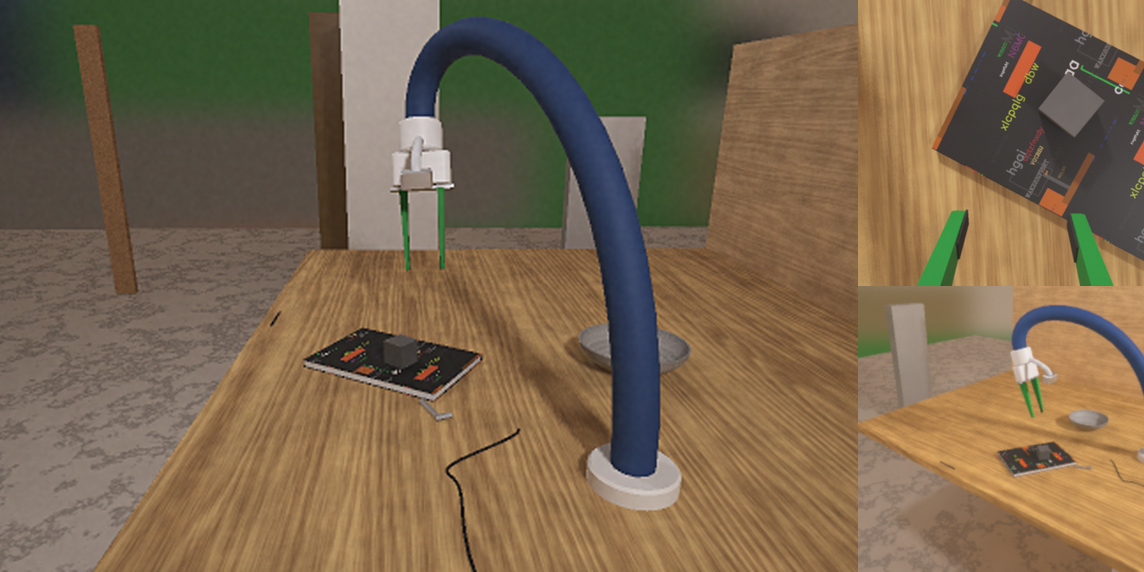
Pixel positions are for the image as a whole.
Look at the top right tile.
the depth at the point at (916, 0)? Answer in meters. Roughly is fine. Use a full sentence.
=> Relative to the camera, the point at (916, 0) sits at a depth of 0.26 m.
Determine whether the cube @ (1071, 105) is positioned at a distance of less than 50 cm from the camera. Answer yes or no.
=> yes
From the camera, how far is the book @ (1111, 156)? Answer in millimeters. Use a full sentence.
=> The book @ (1111, 156) is at a depth of 236 mm.
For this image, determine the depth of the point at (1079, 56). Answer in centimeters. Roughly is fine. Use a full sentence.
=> Relative to the camera, the point at (1079, 56) sits at a depth of 23 cm.
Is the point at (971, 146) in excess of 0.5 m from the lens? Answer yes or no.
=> no
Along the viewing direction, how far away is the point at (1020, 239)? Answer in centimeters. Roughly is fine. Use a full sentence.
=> Measured from the camera, the point at (1020, 239) is 26 cm away.
